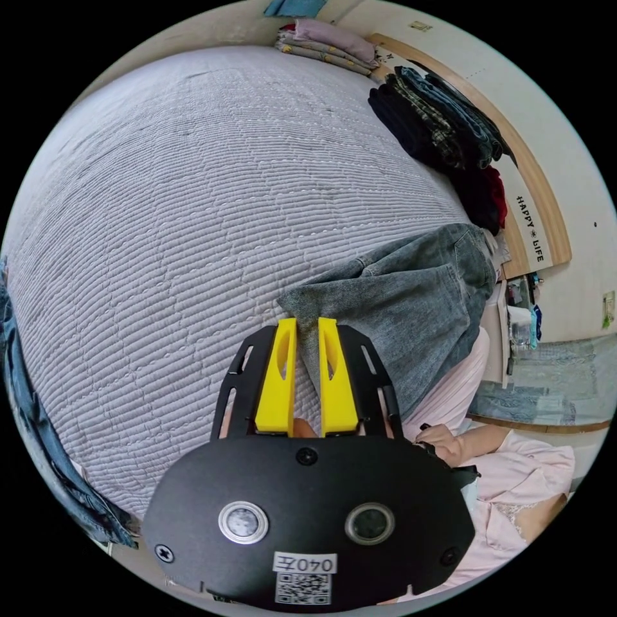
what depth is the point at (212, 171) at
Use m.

About 0.187 meters.

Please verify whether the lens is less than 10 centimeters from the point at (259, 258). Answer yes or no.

No.

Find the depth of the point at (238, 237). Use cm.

Approximately 19.5 centimeters.

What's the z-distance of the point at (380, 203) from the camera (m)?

Roughly 0.305 meters.

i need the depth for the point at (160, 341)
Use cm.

14.8 centimeters or so.

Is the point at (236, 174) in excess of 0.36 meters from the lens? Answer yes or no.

No.

